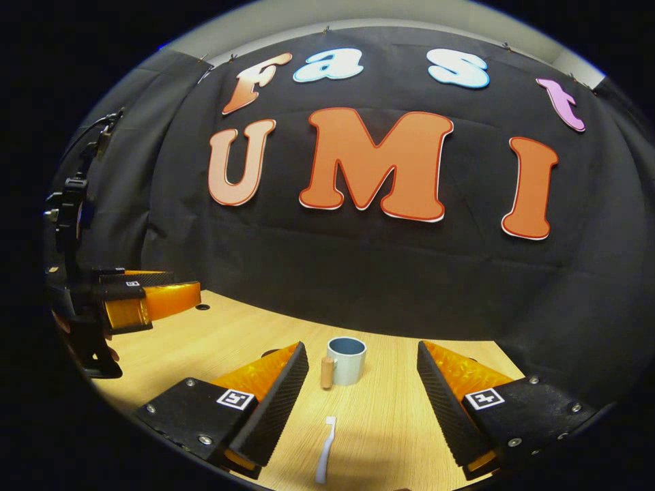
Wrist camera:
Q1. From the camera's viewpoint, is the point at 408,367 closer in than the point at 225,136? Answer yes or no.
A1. yes

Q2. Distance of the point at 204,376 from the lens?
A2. 12.1in

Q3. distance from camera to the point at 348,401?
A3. 11.5in

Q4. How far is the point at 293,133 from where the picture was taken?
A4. 20.2in

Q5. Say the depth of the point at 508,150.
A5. 13.5in

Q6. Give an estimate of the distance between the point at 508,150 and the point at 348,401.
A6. 27.9in

